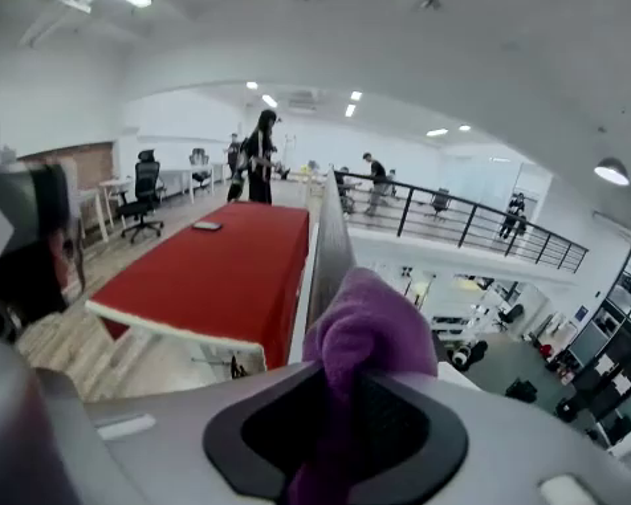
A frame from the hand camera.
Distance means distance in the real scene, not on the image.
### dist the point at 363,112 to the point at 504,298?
approximately 8.72 m

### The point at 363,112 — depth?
approximately 5.57 m

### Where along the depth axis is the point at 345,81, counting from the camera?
approximately 2.09 m

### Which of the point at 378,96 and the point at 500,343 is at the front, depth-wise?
the point at 378,96

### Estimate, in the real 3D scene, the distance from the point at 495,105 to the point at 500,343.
approximately 6.22 m

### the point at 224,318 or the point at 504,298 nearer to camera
the point at 224,318

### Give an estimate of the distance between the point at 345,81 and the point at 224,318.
approximately 2.90 m

